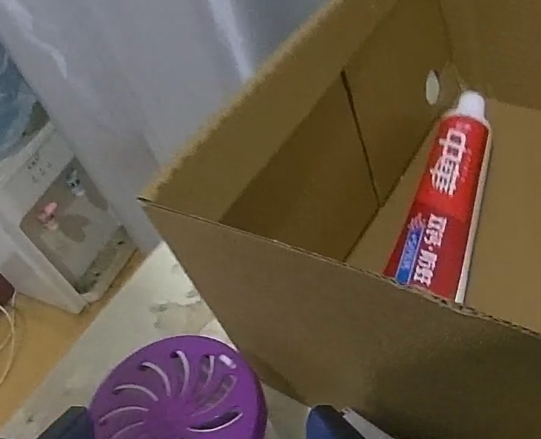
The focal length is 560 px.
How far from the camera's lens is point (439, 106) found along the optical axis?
0.317m

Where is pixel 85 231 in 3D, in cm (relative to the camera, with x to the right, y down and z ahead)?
(-39.0, 2.2, 115.7)

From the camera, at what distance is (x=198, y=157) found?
17.6 cm

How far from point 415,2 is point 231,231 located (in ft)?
0.650

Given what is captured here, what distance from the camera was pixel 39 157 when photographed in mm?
1021

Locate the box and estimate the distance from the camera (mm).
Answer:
[435, 372], 124 mm

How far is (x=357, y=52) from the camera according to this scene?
236mm

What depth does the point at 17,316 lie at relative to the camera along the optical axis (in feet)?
3.941

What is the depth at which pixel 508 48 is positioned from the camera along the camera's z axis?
0.952ft

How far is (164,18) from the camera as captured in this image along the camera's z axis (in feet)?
1.902

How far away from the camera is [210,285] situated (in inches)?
6.29

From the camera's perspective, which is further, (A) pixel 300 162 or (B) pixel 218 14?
(B) pixel 218 14

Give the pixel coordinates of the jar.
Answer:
[180,433]

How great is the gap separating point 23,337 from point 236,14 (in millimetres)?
940

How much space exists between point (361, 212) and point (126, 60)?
493 millimetres

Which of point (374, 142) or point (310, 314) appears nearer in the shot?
point (310, 314)

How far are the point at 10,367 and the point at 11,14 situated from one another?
761 mm

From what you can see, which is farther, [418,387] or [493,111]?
[493,111]

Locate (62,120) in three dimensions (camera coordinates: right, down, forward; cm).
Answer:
(-34.2, -17.1, 89.4)
